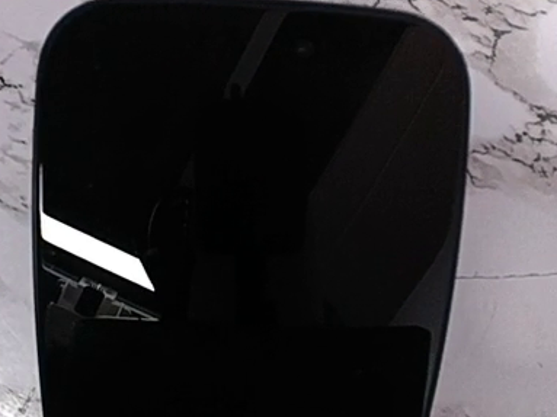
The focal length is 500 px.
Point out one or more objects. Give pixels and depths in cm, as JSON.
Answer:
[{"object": "phone", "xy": [249, 175], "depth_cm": 7.9}]

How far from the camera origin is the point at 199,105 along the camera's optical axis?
0.078m

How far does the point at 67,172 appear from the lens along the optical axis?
0.250 feet

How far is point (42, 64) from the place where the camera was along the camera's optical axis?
0.075 m

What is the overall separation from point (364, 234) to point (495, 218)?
74mm

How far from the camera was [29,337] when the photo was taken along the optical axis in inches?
4.81

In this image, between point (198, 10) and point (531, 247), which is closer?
point (198, 10)

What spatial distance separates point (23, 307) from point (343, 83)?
0.339 ft

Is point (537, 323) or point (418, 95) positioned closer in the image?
point (418, 95)

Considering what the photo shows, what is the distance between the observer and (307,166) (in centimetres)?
8.0

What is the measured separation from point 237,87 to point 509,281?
101 mm

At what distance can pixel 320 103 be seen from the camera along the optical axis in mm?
79

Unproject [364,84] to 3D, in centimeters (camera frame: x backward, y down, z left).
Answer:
(-7.9, -2.0, -1.4)

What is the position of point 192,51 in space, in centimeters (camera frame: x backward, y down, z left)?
(-7.7, -2.5, 1.3)

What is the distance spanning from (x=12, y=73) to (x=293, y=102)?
10.2cm

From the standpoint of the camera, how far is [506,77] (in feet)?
0.473

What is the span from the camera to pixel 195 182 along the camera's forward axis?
7.8 cm
